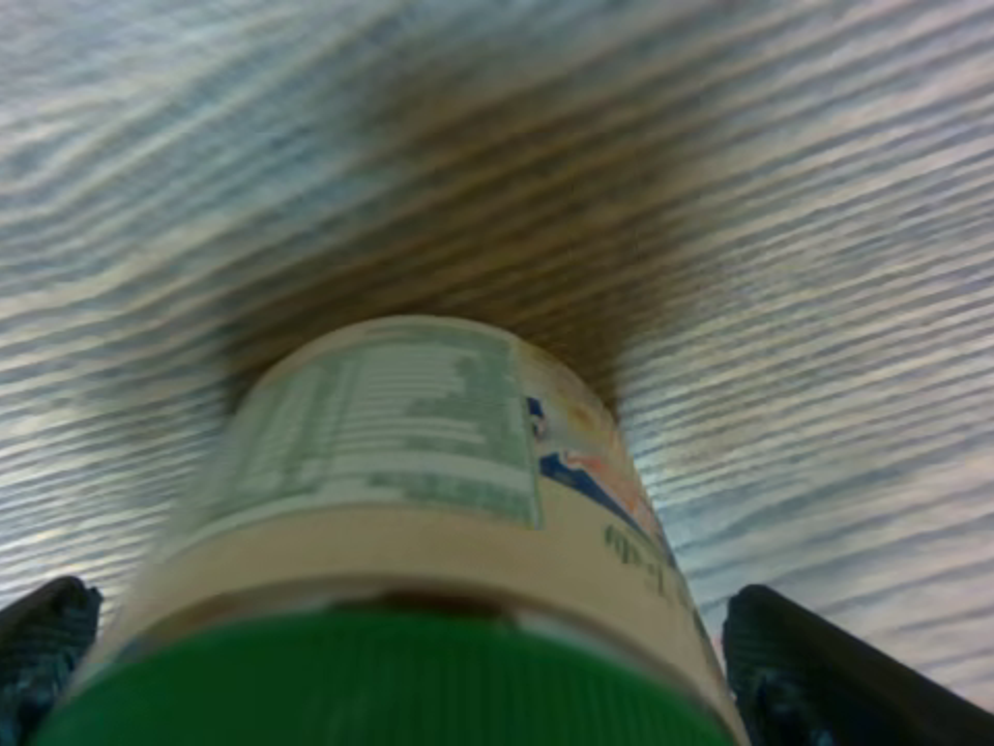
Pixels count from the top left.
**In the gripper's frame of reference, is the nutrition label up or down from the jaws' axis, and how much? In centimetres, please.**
3.6 centimetres up

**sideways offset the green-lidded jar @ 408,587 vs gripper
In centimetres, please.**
0.1 centimetres left

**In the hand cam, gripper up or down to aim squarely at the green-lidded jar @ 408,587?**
Up

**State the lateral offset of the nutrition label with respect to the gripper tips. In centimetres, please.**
0.4 centimetres left

